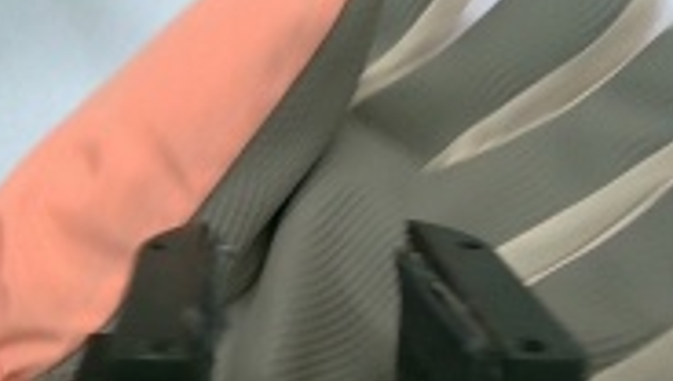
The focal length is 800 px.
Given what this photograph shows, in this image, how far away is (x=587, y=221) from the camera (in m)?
0.148

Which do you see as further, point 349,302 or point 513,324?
point 349,302

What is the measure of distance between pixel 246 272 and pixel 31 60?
0.372 ft

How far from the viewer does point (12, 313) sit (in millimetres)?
151

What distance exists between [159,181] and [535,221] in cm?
7.3

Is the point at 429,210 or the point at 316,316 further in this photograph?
the point at 429,210

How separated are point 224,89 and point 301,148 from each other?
2.0cm

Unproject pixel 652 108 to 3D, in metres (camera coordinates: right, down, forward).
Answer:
(0.060, -0.016, 0.164)

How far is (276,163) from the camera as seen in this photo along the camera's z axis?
0.530ft

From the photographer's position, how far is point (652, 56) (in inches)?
6.87

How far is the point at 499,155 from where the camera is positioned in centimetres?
17.1

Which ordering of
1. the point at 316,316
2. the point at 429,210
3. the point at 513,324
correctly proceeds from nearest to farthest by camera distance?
1. the point at 513,324
2. the point at 316,316
3. the point at 429,210

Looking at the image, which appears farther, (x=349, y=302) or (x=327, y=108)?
(x=327, y=108)

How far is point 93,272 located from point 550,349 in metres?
0.104

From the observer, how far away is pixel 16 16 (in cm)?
24.0

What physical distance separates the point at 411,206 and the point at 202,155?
4.4cm

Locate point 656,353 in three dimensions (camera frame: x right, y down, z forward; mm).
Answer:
(43, 22, 112)

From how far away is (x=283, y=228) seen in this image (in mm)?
157

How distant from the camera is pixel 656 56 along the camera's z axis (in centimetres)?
17.4

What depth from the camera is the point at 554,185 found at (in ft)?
0.520

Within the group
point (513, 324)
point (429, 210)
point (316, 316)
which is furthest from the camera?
point (429, 210)

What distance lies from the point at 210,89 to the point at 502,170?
6.2 centimetres

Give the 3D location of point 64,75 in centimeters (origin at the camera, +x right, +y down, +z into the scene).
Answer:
(-7.8, -3.3, 22.2)
